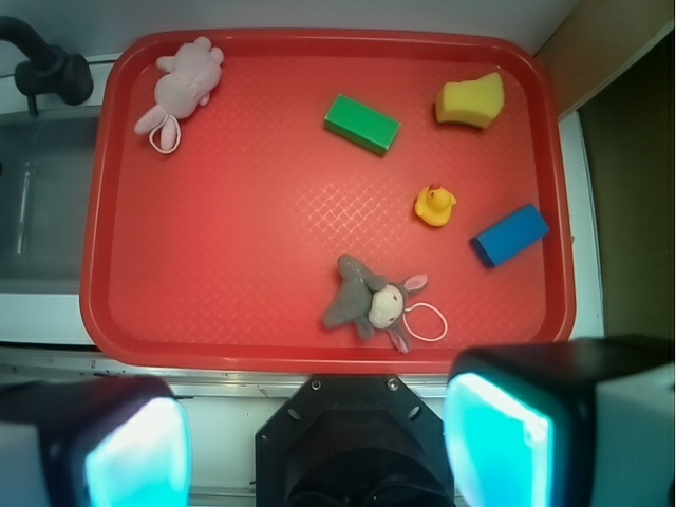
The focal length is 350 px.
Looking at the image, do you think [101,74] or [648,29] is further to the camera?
[101,74]

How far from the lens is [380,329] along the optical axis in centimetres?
29.2

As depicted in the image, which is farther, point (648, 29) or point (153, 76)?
point (153, 76)

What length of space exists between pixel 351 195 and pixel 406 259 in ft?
0.243

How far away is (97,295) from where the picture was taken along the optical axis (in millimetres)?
290

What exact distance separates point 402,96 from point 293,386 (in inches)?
11.08

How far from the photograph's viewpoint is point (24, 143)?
1.075 feet

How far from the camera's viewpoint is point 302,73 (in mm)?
325

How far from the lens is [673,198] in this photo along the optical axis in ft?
0.788

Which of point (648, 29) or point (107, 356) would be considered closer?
point (648, 29)

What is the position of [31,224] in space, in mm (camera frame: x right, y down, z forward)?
(-282, -33, 319)

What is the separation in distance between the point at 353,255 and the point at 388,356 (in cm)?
8.9

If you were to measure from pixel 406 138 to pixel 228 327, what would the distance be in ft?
0.762

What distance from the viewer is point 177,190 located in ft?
1.017

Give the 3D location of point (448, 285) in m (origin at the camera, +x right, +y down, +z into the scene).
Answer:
(0.111, 0.024, 0.302)

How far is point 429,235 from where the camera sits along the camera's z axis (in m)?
0.307

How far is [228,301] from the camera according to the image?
11.75 inches

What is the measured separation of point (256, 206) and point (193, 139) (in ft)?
0.284

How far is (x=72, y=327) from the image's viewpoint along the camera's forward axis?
0.306 meters

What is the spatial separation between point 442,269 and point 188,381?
239 millimetres

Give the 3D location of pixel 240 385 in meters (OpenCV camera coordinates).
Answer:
(-0.069, 0.107, 0.293)
